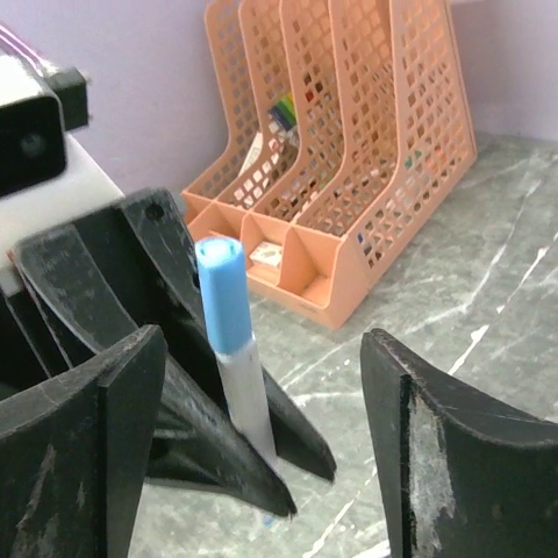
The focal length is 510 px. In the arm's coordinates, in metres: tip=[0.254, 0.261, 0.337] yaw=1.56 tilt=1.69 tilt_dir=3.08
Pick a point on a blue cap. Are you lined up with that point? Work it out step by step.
Blue cap: at (220, 252)
Going straight down, the gripper lands at: (262, 340)
Error right in the picture: about 0.004 m
Error up in the picture: about 0.000 m
Picture right, in the arm's axes = (cos(yaw), sin(yaw)) = (cos(1.56), sin(1.56)) = (0.011, 1.000)
Picture up, in the arm's axes = (-sin(yaw), cos(yaw)) = (-1.000, 0.011)
Move = error right * picture right + error up * picture up = 0.004 * (0.011, 1.000) + 0.000 * (-1.000, 0.011) = (0.000, 0.004) m
New position = tip + move = (0.254, 0.261) + (0.000, 0.004) = (0.254, 0.265) m
Distance to move = sqrt(0.000^2 + 0.004^2) = 0.004 m
Lined up (within 0.02 m)? 0.004 < 0.02, so yes
